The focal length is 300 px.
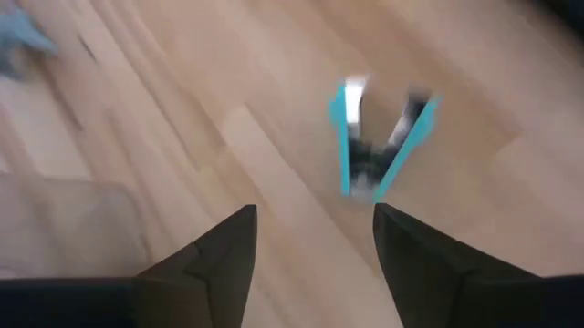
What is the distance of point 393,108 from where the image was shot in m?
0.149

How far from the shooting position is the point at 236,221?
0.283 ft

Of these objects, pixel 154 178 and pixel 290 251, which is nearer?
pixel 290 251

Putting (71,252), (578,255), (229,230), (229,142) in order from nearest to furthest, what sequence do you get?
1. (229,230)
2. (578,255)
3. (229,142)
4. (71,252)

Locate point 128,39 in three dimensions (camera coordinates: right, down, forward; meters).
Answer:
(-0.113, -0.089, 0.206)

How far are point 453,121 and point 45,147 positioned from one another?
28.0cm

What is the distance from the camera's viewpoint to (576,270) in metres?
0.124

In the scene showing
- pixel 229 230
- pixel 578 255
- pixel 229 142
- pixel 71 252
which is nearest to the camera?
pixel 229 230

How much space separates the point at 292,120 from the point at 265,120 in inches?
0.65

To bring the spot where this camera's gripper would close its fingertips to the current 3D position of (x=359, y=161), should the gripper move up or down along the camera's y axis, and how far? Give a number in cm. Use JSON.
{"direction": "up", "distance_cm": 2.1}

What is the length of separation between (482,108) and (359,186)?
67 mm

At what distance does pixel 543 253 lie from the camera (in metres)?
0.127

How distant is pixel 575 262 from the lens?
0.407 feet

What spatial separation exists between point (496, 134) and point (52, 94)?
0.296 meters

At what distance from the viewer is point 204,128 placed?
0.600 ft

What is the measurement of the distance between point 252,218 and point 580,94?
148mm

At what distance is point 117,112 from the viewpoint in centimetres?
20.5

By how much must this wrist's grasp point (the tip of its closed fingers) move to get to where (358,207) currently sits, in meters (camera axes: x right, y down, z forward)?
(0.025, 0.003, 0.043)

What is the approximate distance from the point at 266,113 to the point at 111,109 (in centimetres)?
11.8

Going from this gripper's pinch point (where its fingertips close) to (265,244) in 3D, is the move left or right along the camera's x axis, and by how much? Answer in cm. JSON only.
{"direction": "left", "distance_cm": 2.4}

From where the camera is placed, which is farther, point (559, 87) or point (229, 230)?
point (559, 87)

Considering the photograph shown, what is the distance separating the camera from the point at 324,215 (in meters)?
0.158

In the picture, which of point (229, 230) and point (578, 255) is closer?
point (229, 230)

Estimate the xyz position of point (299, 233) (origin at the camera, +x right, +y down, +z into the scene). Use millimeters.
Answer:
(6, 37, 161)

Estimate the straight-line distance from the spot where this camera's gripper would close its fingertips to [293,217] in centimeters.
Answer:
5.5

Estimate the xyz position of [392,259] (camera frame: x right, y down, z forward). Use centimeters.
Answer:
(3.1, 2.8, 8.9)

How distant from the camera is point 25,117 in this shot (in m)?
0.234
